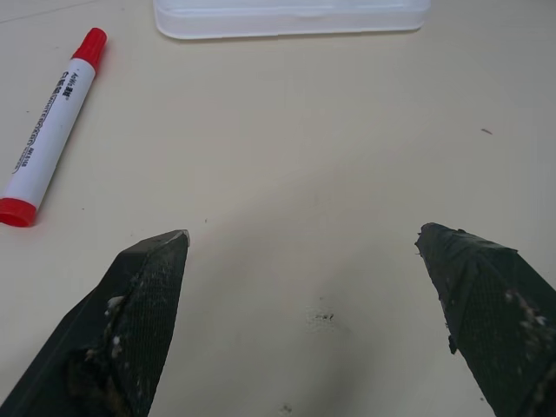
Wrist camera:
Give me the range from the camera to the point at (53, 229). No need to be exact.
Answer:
151 mm
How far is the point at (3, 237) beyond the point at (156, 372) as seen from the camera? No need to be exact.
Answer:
72 mm
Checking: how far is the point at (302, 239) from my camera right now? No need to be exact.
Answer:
160 mm
